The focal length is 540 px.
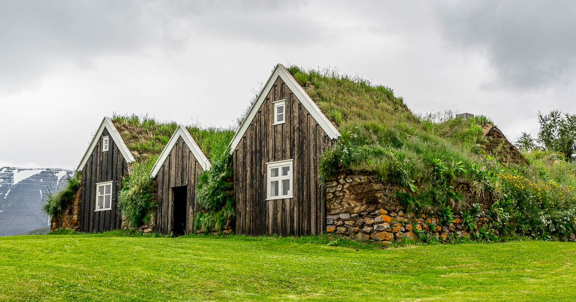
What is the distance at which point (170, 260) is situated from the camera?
432 inches

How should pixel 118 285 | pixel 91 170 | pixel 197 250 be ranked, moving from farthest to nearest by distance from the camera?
1. pixel 91 170
2. pixel 197 250
3. pixel 118 285

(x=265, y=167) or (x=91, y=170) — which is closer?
(x=265, y=167)

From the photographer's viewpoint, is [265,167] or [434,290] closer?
[434,290]

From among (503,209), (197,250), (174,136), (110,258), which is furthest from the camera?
(174,136)

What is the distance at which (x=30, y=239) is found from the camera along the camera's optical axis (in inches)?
605

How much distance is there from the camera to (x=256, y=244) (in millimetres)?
15930

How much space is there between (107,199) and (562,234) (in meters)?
18.8

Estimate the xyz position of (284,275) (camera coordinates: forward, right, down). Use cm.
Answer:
(995, -7, 231)

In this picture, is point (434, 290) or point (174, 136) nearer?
point (434, 290)

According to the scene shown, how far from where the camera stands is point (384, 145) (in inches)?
662

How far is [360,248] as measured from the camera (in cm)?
1446

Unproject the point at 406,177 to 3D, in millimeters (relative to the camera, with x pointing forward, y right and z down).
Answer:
(15078, 3340, 735)

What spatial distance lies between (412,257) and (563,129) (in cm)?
3095

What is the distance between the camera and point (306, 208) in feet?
56.1

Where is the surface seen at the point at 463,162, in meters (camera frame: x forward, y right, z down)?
(17.55, 5.74, 0.37)

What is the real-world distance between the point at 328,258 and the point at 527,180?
33.1 feet

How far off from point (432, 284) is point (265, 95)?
36.3 feet

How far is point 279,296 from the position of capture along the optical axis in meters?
8.56

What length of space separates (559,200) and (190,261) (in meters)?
14.1

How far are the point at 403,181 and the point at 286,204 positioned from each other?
14.4 feet

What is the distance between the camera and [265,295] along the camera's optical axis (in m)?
8.59

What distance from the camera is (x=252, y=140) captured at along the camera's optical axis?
19.3 m
